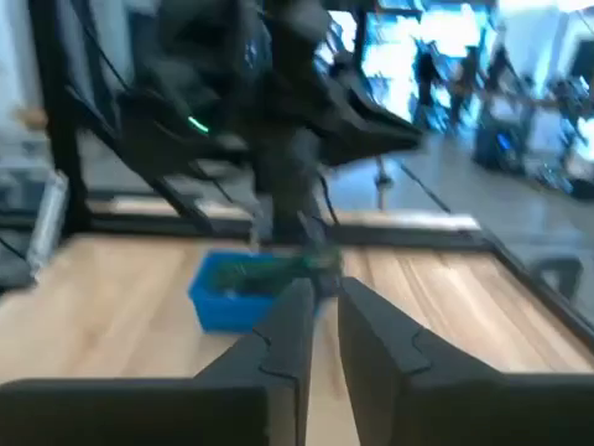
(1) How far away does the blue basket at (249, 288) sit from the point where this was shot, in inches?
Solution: 18.0in.
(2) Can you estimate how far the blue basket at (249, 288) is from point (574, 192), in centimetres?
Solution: 465.3cm.
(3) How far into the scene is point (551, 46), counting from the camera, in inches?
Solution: 170.8in.
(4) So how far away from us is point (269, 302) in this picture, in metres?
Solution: 0.432m.
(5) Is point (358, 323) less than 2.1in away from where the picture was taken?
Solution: No.
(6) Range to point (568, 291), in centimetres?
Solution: 62.3cm.
